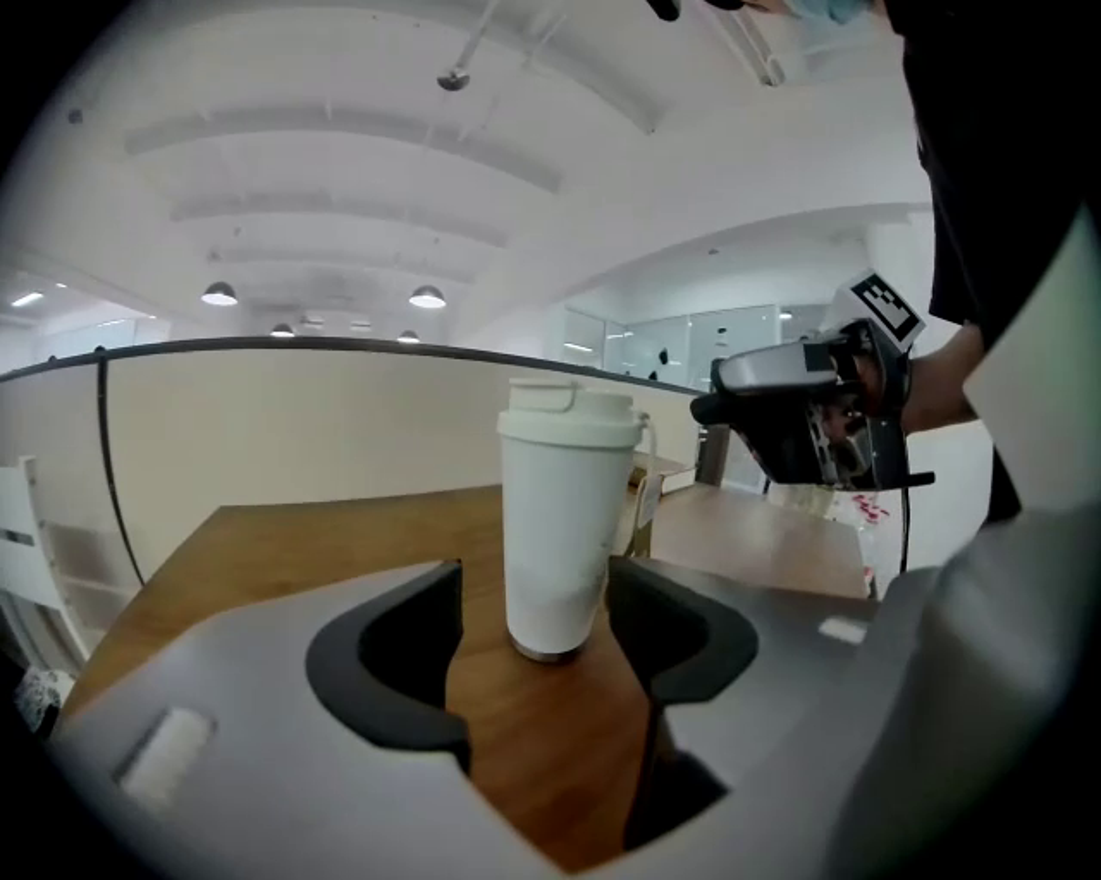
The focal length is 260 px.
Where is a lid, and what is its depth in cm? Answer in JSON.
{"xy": [547, 411], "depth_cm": 12.6}
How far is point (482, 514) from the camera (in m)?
0.413
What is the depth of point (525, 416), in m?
0.129
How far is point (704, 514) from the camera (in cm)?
44.9
